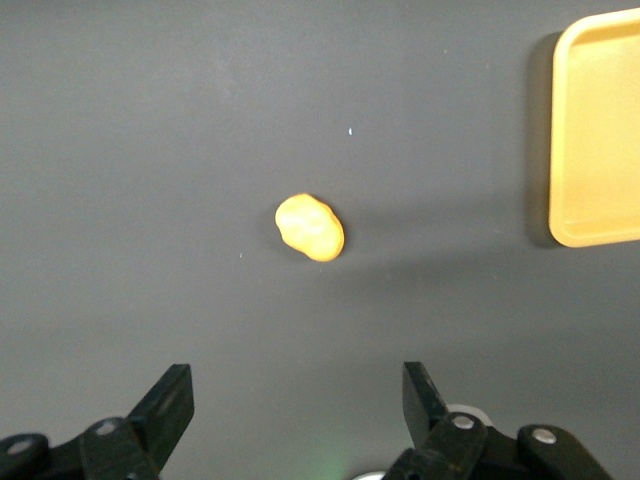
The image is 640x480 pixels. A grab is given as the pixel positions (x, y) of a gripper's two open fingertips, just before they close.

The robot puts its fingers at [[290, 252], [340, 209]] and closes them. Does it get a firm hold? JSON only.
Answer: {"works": true}

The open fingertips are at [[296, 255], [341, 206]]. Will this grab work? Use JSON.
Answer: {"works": true}

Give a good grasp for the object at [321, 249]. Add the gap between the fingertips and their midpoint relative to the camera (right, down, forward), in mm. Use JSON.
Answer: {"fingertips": [[294, 252], [328, 197]], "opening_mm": 84, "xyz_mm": [-15, -24, 493]}

